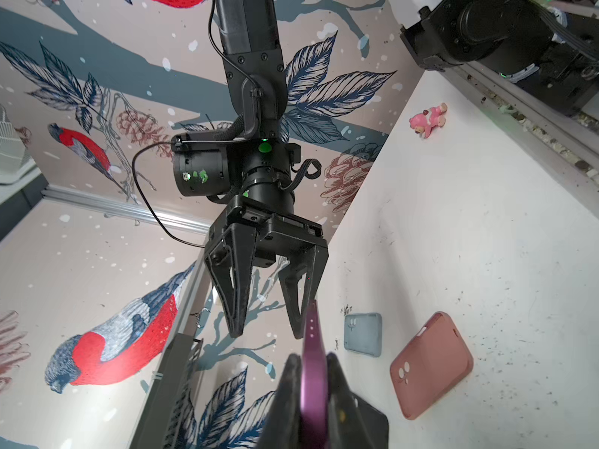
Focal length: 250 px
what depth is the spot at pixel x=274, y=49 at
23 cm
What's the distance to the pink case at x=431, y=365 from the camera position?
35 cm
depth from camera for the spot at pixel x=449, y=89
43 cm
Can you tell how far the spot at pixel x=154, y=362 is from the camera?
68 cm
How far would I have to move to get from the pink case at x=431, y=365 to the spot at pixel x=274, y=49 in a straight line?
41 cm
From the camera, how far is the spot at pixel x=202, y=428?
62 cm
